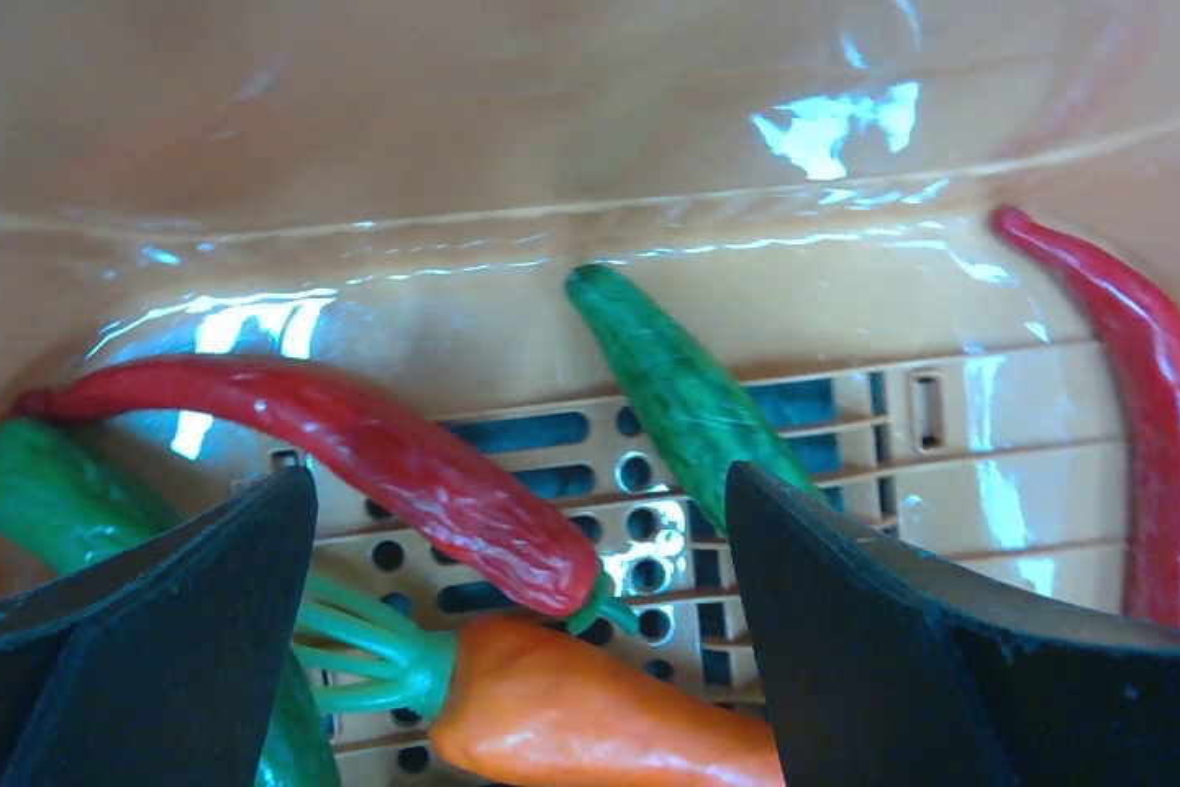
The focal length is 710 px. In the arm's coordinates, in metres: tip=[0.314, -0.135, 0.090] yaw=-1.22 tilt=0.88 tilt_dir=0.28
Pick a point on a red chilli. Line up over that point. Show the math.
Red chilli: at (1151, 340)
Where the gripper would land: (507, 466)
Offset right in the picture ≈ 0.182 m
Offset up in the picture ≈ 0.032 m
Picture right, in the arm's axes = (cos(yaw), sin(yaw)) = (cos(-1.22), sin(-1.22)) = (0.344, -0.939)
Picture up, in the arm's axes = (-sin(yaw), cos(yaw)) = (0.939, 0.344)
Move = offset right × picture right + offset up × picture up = 0.182 × (0.344, -0.939) + 0.032 × (0.939, 0.344) = (0.093, -0.160) m
Target = tip + move = (0.314, -0.135) + (0.093, -0.160) = (0.407, -0.295) m
Length of the move = √(0.093² + (-0.160)²) = 0.185 m
Lined up to begin with (within 0.02 m)? 0.185 ≥ 0.02, so no
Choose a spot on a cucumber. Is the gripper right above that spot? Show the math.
Cucumber: at (697, 410)
Where the gripper would land: (507, 466)
Offset right in the picture ≈ 0.049 m
Offset up in the picture ≈ 0.014 m
Picture right, in the arm's axes = (cos(yaw), sin(yaw)) = (cos(-1.22), sin(-1.22)) = (0.344, -0.939)
Picture up, in the arm's axes = (-sin(yaw), cos(yaw)) = (0.939, 0.344)
Move = offset right × picture right + offset up × picture up = 0.049 × (0.344, -0.939) + 0.014 × (0.939, 0.344) = (0.030, -0.041) m
Target = tip + move = (0.314, -0.135) + (0.030, -0.041) = (0.344, -0.176) m
Length of the move = √(0.030² + (-0.041)²) = 0.051 m
Lined up (within 0.02 m)? 0.051 ≥ 0.02, so no
